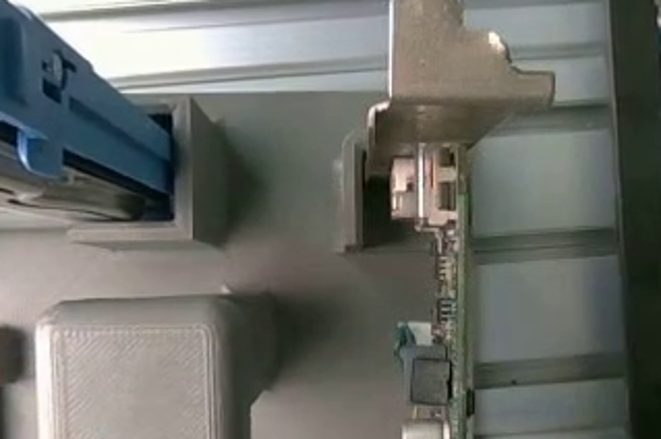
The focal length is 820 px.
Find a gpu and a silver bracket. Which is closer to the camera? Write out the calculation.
Gpu: at (448, 390), depth ≈ 15.3 cm
Silver bracket: at (448, 90), depth ≈ 11.6 cm
Compare the depths: 11.6 < 15.3
Closer to the camera: silver bracket
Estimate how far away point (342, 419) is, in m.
0.259
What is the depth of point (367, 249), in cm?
25.4
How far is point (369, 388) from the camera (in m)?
0.258
